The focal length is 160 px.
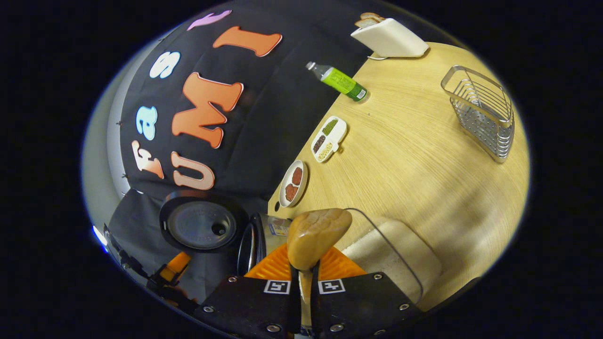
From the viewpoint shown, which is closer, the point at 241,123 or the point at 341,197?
the point at 341,197

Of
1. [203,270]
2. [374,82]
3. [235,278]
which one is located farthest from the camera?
[203,270]

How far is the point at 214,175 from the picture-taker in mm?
746

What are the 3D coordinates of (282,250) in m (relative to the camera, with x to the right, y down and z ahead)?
(-0.017, 0.074, 0.110)

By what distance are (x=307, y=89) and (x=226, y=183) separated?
0.71 metres

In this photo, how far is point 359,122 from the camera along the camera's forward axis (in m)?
0.39

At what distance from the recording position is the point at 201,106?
0.49m

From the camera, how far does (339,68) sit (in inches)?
18.51

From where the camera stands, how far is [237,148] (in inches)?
26.35

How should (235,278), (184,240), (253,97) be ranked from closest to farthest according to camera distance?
(235,278)
(184,240)
(253,97)

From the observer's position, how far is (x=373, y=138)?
1.040ft

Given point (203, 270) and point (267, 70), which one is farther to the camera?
point (203, 270)

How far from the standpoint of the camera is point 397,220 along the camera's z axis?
0.644ft

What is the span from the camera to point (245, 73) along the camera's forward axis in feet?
1.46

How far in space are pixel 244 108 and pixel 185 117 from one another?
11.80 inches

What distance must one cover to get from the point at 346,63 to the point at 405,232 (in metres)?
0.69

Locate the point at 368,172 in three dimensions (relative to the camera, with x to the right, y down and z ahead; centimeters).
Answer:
(14.0, -0.2, 30.1)

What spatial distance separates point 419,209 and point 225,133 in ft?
2.40

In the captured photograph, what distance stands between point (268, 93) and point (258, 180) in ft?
1.71

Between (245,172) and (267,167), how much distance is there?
12.5 cm

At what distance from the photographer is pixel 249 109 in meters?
0.56

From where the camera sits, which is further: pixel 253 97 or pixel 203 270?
pixel 203 270

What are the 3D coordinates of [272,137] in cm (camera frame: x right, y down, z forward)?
(-13.7, -18.4, 66.7)
